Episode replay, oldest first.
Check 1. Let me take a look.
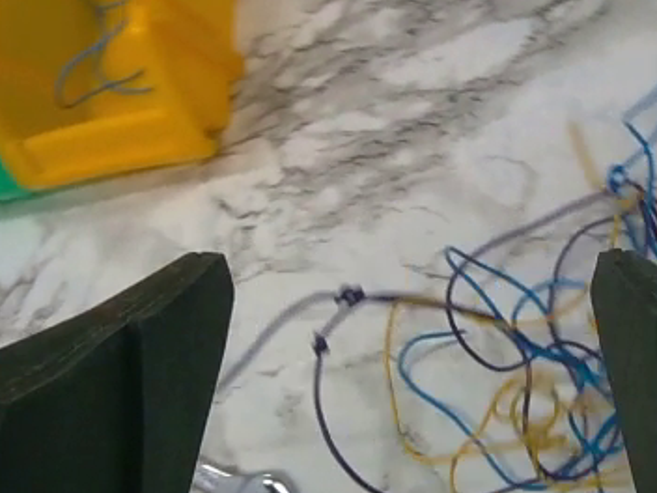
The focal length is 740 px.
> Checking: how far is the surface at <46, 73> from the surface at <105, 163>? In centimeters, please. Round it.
8cm
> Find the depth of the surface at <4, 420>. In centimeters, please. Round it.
8cm
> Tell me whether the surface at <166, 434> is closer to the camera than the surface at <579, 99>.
yes
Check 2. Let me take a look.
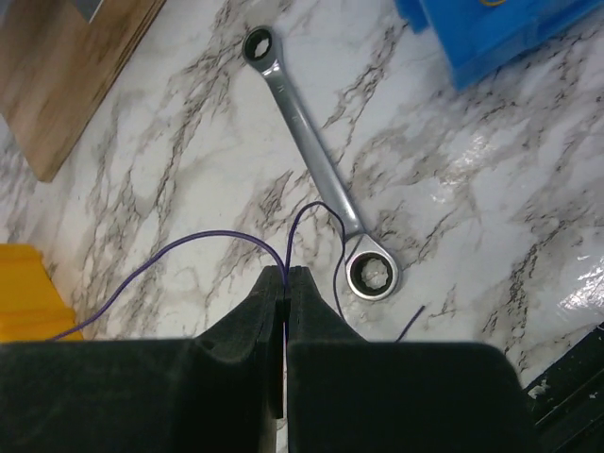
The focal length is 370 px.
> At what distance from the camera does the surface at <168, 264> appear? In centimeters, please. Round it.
34cm
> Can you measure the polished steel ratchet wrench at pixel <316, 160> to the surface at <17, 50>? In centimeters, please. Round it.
43cm
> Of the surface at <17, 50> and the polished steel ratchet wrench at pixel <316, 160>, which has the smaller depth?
the polished steel ratchet wrench at pixel <316, 160>
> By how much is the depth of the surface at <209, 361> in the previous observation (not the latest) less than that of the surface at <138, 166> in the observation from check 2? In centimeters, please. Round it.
22cm
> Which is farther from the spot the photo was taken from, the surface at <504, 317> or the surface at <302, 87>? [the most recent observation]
the surface at <302, 87>
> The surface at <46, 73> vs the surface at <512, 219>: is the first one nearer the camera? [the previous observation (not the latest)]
no
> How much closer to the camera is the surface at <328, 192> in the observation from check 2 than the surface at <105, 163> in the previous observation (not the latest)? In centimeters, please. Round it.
12cm
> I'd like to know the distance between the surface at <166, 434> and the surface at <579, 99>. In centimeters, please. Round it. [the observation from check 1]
24cm
